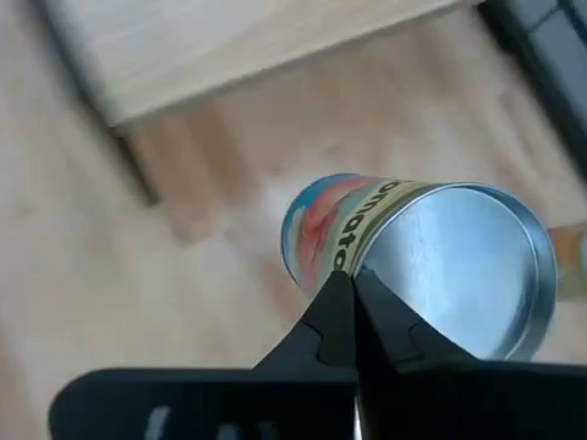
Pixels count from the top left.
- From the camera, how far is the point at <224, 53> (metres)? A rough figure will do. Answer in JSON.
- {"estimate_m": 0.21}
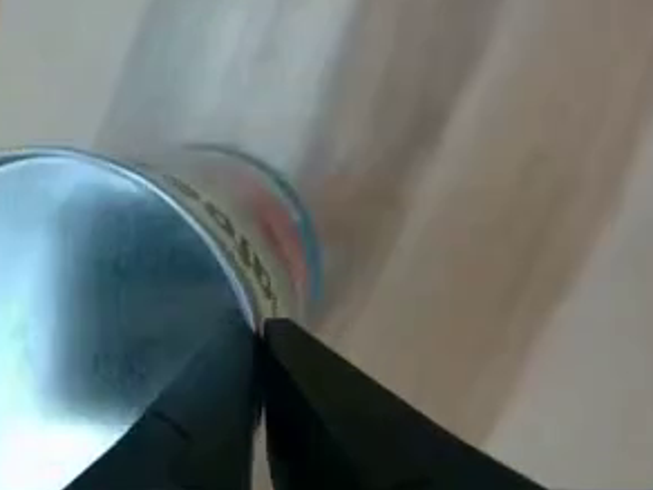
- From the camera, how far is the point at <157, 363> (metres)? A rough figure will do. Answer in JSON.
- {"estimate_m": 0.12}
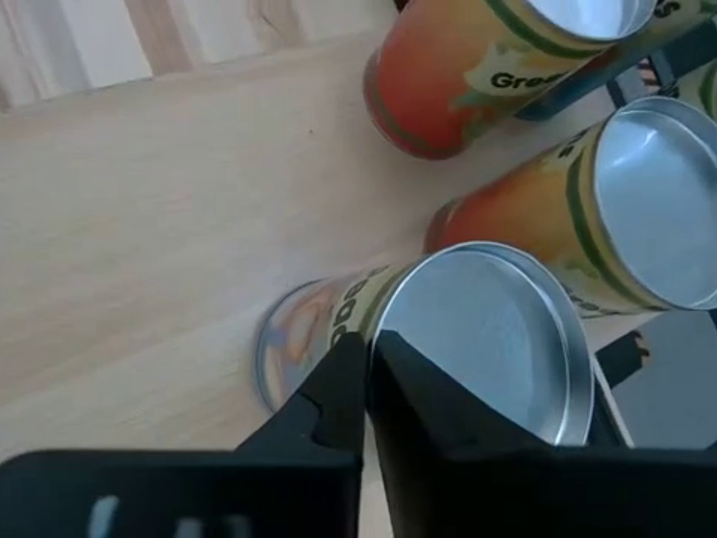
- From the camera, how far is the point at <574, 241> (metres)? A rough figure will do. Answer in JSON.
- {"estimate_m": 0.15}
